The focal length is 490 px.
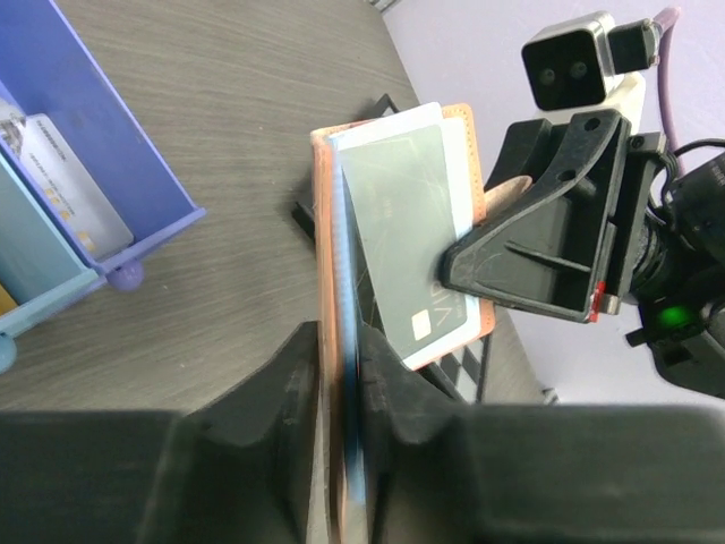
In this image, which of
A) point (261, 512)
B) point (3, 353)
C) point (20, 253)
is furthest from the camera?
point (20, 253)

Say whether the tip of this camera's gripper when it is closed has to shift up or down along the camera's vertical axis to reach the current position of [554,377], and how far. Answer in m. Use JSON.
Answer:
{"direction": "down", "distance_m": 0.153}

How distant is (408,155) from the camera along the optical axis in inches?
7.13

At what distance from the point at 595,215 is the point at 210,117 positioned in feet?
1.035

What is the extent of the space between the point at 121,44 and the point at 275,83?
0.566 ft

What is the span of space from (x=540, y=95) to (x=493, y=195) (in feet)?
0.323

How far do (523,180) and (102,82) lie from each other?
22.0 centimetres

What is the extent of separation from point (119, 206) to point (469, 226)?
0.679ft

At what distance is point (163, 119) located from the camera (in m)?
0.367

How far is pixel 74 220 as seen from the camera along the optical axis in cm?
26.3

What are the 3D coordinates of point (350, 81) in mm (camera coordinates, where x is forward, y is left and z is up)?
(648, 16, 253)

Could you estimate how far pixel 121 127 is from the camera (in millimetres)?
259

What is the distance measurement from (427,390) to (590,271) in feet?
0.525

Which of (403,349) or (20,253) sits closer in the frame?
(403,349)

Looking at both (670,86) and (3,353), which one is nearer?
(3,353)

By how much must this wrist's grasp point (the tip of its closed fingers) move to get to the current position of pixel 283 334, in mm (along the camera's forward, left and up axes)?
(237, 54, -31)

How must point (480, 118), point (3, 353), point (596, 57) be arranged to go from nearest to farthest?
1. point (3, 353)
2. point (596, 57)
3. point (480, 118)

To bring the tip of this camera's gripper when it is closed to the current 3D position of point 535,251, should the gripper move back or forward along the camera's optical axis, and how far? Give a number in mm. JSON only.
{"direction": "forward", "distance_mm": 69}

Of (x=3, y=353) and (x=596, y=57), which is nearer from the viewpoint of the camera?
(x=3, y=353)

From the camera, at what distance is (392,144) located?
0.176 meters

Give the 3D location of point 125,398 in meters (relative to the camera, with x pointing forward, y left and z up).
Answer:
(0.271, 0.135, -0.072)

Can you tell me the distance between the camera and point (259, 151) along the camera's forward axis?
44.4 cm

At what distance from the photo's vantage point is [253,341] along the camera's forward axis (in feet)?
1.177

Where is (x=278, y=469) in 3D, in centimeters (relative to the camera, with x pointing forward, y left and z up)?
(5.8, 1.0, -2.4)

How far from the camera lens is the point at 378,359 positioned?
111 millimetres

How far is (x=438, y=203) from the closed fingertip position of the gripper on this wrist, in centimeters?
7.5

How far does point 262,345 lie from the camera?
36.5cm
